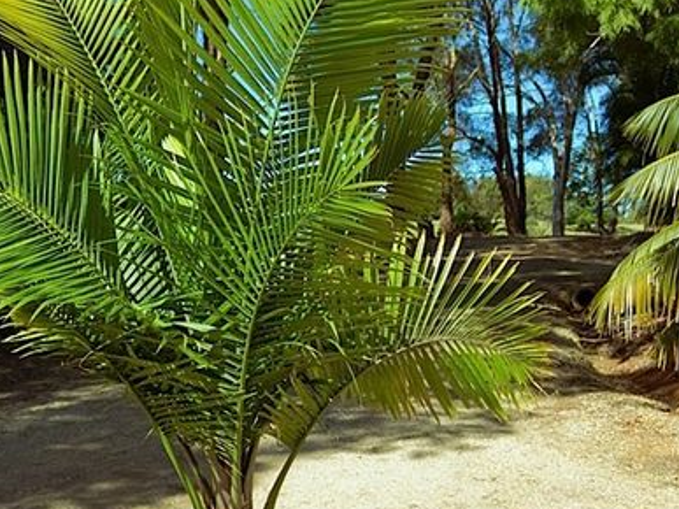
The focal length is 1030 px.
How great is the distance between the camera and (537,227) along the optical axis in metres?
63.4

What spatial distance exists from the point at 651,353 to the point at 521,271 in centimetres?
658

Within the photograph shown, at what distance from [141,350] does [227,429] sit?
14.9 inches

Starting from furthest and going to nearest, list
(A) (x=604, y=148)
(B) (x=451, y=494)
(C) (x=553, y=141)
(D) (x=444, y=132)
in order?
1. (C) (x=553, y=141)
2. (A) (x=604, y=148)
3. (B) (x=451, y=494)
4. (D) (x=444, y=132)

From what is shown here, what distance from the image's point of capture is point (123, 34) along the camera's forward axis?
349 cm

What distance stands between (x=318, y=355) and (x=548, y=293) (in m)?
14.0

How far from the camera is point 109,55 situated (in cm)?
353

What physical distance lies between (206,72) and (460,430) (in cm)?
567

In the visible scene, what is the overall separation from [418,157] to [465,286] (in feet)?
2.17

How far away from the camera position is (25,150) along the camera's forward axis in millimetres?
3185

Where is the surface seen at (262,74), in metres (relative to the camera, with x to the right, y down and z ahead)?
(-0.24, -0.56, 3.15)

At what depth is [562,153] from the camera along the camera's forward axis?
34.1m

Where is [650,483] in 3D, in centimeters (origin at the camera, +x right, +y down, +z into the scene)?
(204, 151, 705)

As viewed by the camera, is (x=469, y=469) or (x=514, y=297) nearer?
(x=514, y=297)

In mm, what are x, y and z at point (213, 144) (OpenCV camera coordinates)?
(-401, -348, 3226)

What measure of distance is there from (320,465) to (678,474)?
243cm

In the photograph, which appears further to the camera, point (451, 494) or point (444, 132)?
point (451, 494)

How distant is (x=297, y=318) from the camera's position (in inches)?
122

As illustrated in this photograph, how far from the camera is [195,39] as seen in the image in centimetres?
320

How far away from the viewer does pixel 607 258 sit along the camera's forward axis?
870 inches

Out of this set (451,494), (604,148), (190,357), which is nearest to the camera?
(190,357)

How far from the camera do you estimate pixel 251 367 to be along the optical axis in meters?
3.17

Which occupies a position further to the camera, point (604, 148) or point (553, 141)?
point (553, 141)
